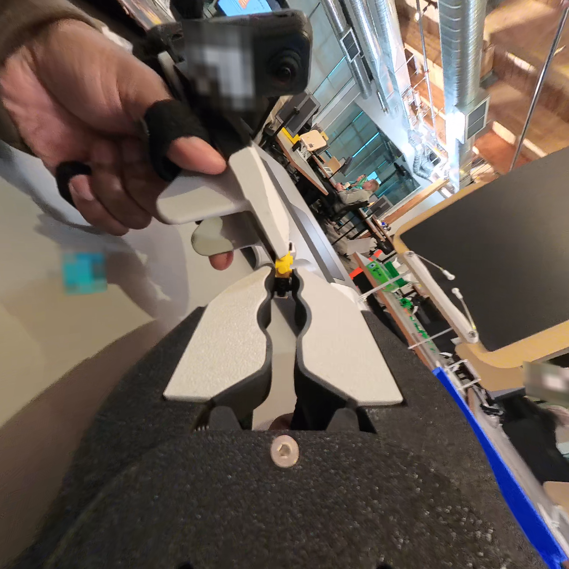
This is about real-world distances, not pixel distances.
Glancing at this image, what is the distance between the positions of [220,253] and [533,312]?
555 millimetres

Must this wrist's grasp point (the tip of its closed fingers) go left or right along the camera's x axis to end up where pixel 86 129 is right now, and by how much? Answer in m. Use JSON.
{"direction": "left", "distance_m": 0.118}

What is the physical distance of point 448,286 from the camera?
486mm

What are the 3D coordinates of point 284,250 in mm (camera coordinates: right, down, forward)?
(0, -18, 127)

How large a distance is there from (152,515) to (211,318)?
56 mm

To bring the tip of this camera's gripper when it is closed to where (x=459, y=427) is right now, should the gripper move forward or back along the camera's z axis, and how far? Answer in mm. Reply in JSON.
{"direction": "back", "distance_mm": 86}

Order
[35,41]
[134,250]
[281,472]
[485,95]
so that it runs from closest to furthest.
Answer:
[281,472] < [35,41] < [134,250] < [485,95]

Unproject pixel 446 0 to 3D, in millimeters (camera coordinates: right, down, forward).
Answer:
(1571, -2755, 2316)

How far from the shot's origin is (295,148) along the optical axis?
2.611m

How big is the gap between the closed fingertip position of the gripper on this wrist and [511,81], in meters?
5.229

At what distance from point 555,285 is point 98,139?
0.662 meters

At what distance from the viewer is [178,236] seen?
0.252 metres

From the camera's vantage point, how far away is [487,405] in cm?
165.6

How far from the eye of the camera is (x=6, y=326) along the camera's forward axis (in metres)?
0.119

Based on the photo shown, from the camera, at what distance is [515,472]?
1252 mm

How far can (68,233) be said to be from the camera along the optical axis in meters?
0.169

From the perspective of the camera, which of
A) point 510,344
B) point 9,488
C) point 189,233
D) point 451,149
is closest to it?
point 9,488

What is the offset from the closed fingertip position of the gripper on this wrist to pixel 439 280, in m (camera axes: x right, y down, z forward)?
(0.322, 0.000, 0.351)

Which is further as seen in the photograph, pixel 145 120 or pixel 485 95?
pixel 485 95

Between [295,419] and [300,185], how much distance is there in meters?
2.754

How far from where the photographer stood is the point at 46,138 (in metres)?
0.140

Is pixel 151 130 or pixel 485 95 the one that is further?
pixel 485 95

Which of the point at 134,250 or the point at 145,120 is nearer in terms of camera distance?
the point at 145,120

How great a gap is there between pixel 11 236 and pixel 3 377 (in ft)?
0.283

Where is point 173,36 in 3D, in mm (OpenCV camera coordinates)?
(-63, -140, 135)

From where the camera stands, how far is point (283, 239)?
12.5cm

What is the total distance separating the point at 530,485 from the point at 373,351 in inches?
84.54
